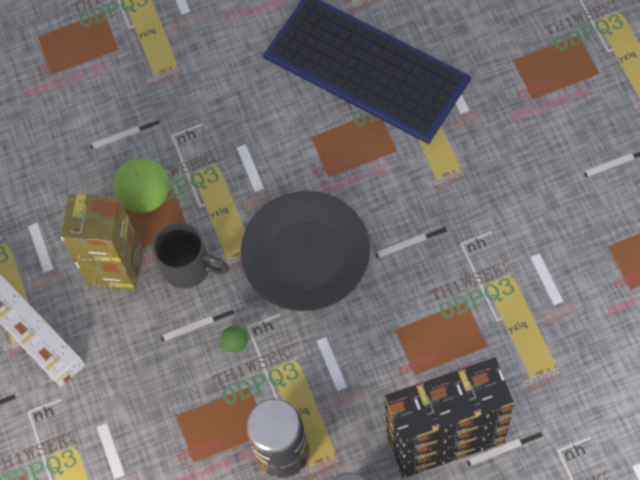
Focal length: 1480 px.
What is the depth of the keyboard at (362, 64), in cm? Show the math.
True size ≈ 30.0 cm
Edges: (284, 24), (450, 110)
Size in the image = √((450 - 284)² + (110 - 24)²) = 187 px
Distance from the camera = focal length · true size / size in the image = 1480 · 30.0 / 187 = 237.4 cm
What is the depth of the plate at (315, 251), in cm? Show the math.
True size ≈ 18.9 cm
Edges: (241, 251), (369, 251)
Size in the image = 369 - 241 = 128 px
Distance from the camera = focal length · true size / size in the image = 1480 · 18.9 / 128 = 218.5 cm
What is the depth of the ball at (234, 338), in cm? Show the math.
True size ≈ 3.9 cm
Edges: (234, 325), (234, 352)
Size in the image = 352 - 325 = 27 px
Distance from the camera = focal length · true size / size in the image = 1480 · 3.9 / 27 = 213.8 cm
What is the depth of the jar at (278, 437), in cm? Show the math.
True size ≈ 7.3 cm
Edges: (252, 447), (304, 429)
Size in the image = √((304 - 252)² + (447 - 429)²) = 55 px
Distance from the camera = focal length · true size / size in the image = 1480 · 7.3 / 55 = 196.4 cm
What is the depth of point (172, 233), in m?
2.174
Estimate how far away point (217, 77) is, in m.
2.328
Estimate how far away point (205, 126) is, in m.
2.296
